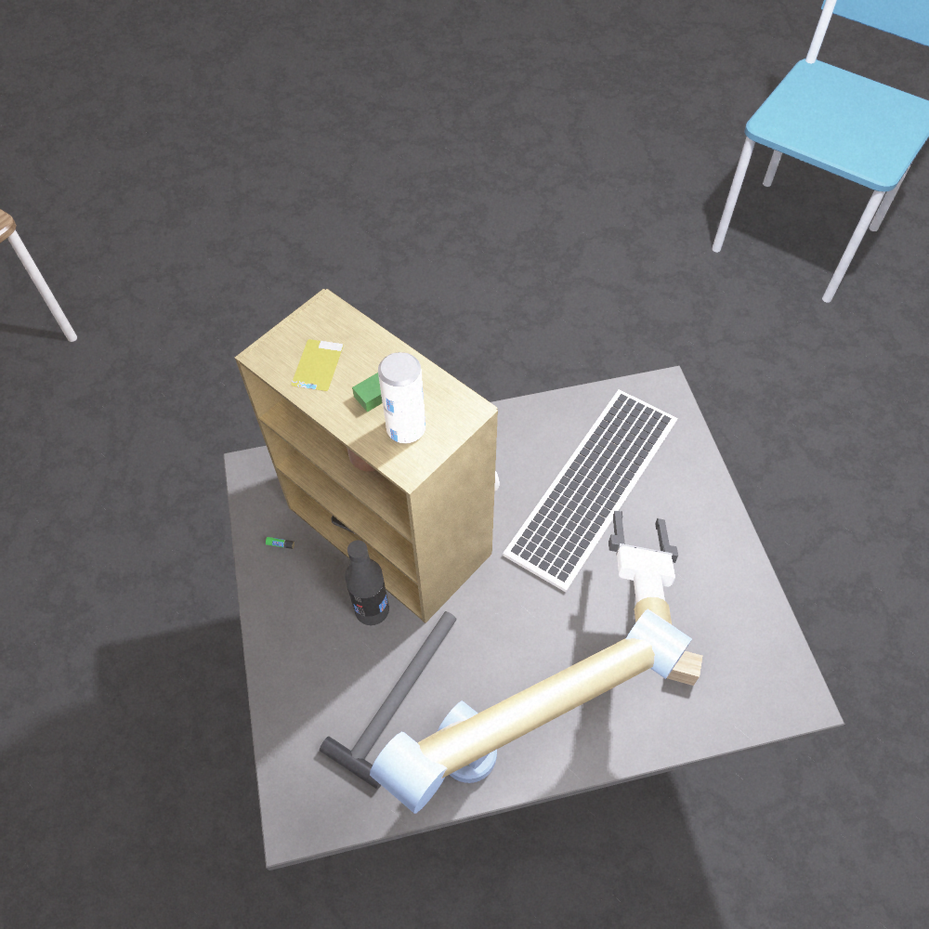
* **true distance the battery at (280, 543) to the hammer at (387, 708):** 0.4 m
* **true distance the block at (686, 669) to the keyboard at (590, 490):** 0.4 m
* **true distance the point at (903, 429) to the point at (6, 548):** 2.5 m
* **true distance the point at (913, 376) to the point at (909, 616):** 0.8 m
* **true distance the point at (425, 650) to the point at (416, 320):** 1.5 m
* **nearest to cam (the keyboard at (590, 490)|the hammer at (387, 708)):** The hammer
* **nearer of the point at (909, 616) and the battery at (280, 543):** The battery at (280, 543)
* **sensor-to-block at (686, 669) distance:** 1.4 m
